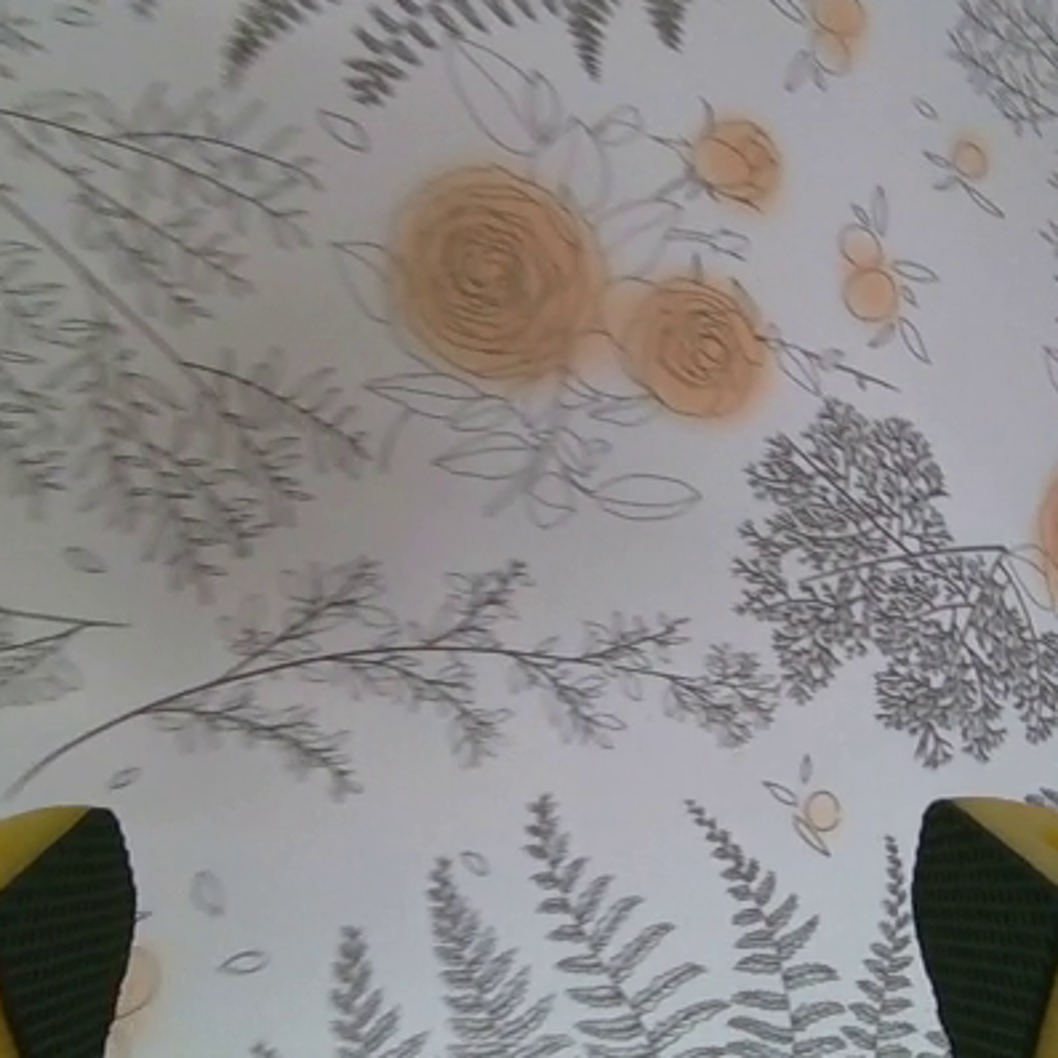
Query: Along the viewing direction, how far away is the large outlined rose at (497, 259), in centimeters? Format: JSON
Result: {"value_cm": 18.7}
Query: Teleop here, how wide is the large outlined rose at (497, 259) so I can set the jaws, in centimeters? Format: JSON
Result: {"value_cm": 3.8}
